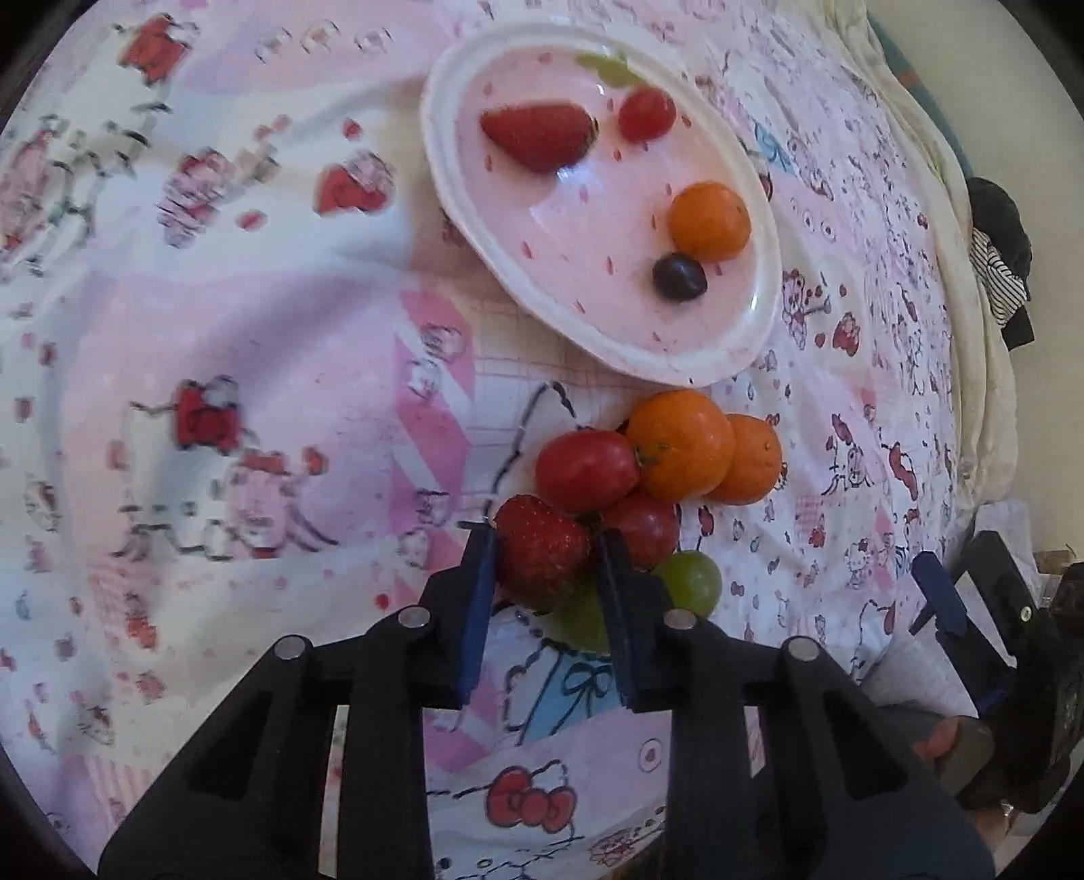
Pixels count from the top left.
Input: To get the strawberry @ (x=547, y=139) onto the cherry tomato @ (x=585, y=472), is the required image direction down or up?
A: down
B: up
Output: A
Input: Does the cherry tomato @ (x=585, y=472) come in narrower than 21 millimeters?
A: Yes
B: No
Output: B
